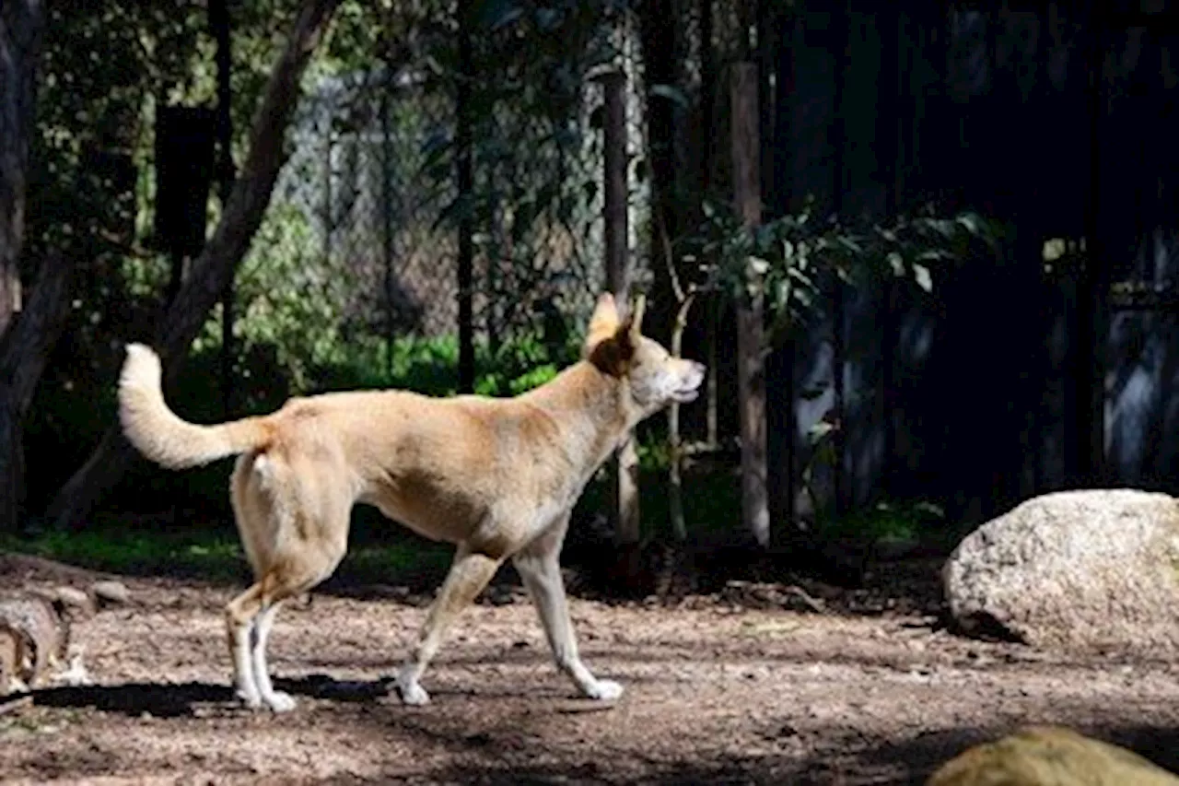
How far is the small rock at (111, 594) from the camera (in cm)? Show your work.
Opposite edges: (89, 588), (131, 594)
Real size: about 15.5 cm
Apparent size = sqrt((131 - 89)^2 + (594 - 588)^2) = 42 px
Focal length: about 2870 px
Depth = focal length * real size / apparent size = 2870 * 15.5 / 42 = 1059.2 cm
